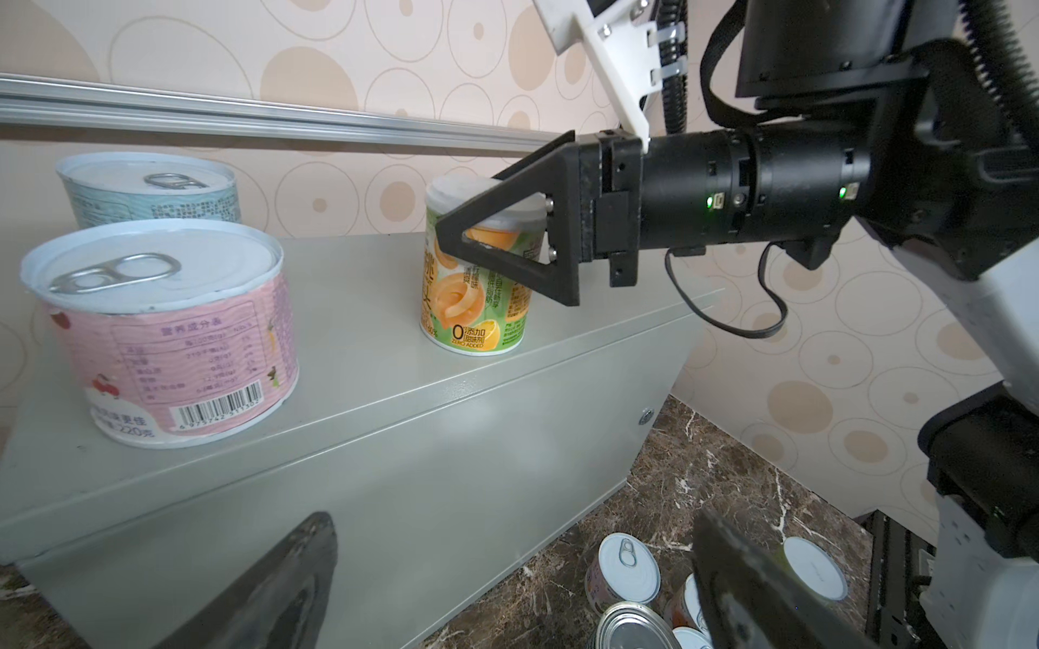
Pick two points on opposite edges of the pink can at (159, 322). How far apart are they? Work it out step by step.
Physical size ≈ 9.3 cm
Edge pixels: (145, 220), (177, 447)
Size in the image = √((177 − 145)² + (447 − 220)²) = 229 px
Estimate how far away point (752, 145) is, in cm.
17.3
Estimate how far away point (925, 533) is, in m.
0.63
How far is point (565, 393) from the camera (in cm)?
31.0
